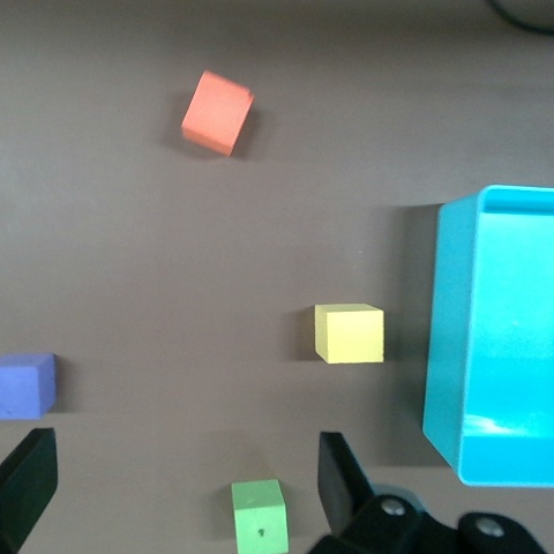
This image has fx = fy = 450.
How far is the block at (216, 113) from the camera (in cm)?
48.2
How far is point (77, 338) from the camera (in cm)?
55.0
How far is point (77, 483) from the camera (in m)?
0.566
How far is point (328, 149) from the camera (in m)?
0.540
